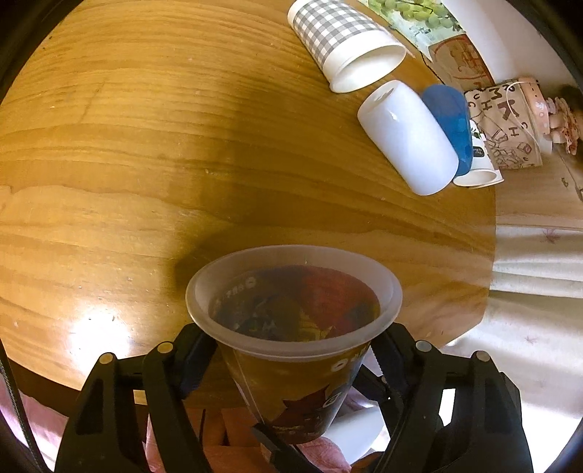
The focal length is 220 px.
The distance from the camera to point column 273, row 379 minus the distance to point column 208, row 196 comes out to -4.8 cm.
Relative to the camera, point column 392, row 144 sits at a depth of 14.7 cm.
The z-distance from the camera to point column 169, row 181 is 11.0 cm.
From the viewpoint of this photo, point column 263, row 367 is 7.0 cm away.
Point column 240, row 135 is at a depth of 12.6 cm.
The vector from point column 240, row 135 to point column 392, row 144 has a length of 11.1 cm.
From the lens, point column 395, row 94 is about 12.2 cm away.
